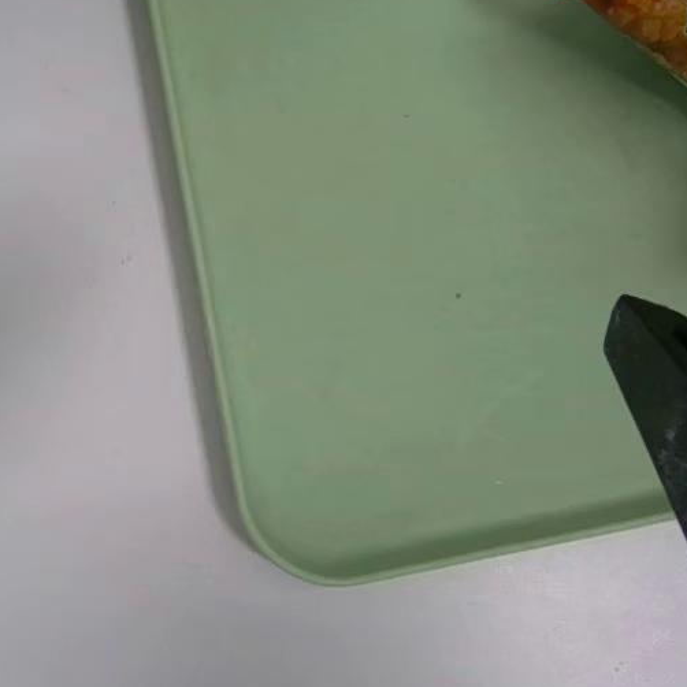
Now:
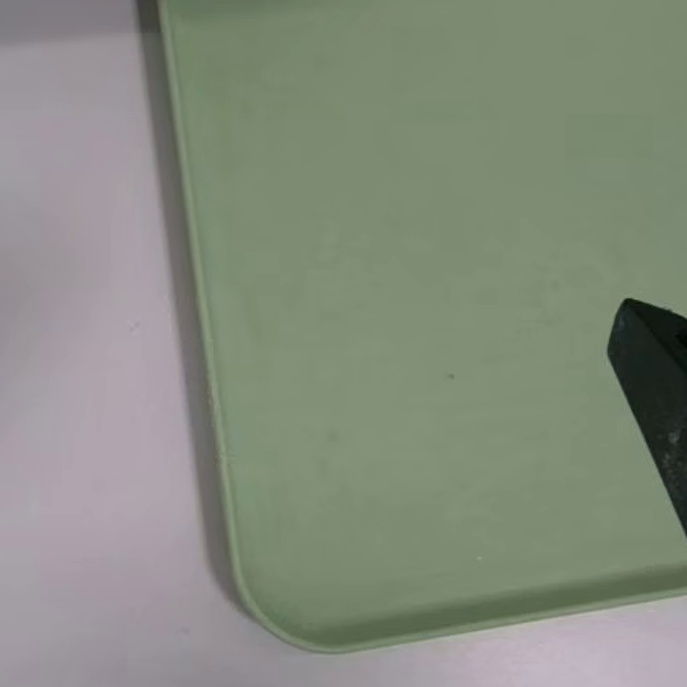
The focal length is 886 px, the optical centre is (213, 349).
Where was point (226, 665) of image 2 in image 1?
[237, 604]
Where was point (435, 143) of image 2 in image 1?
[436, 53]
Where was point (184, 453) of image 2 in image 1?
[184, 390]
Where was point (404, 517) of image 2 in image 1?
[415, 446]
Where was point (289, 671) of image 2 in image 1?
[302, 607]
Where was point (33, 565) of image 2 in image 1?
[35, 510]
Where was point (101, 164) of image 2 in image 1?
[85, 94]
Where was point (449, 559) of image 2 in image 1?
[464, 487]
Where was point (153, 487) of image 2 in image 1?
[155, 426]
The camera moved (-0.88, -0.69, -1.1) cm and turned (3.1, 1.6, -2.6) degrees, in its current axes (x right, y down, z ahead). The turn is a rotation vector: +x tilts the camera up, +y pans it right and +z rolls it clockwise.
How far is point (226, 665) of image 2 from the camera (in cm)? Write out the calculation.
In image 1: (237, 604)
Lens distortion: small
Corrected for the turn = (237, 604) rotated by (-3.1, -1.6, 2.6) degrees = (200, 657)
Shift in x = 200 - 226 = -26 px
Pixels from centre = 200 - 213 = -13 px
Depth = (focal length * move right - pixels from centre * move ahead) / shift = (886 * (-0.88) - (-13) * (-1.1)) / (-26) = (-779.68 - 14.3) / (-26) = -793.98 / (-26) = 30.5 cm
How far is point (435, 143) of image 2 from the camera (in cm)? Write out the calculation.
In image 1: (436, 53)
Lens distortion: small
Corrected for the turn = (436, 53) rotated by (-3.1, -1.6, 2.6) degrees = (418, 117)
Shift in y = 117 - 143 = -26 px
Pixels from centre = 117 - 349 = -232 px
Depth = (focal length * move down - pixels from centre * move ahead) / shift = (886 * (-0.69) - (-232) * (-1.1)) / (-26) = (-611.34 - 255.2) / (-26) = -866.54 / (-26) = 33.3 cm
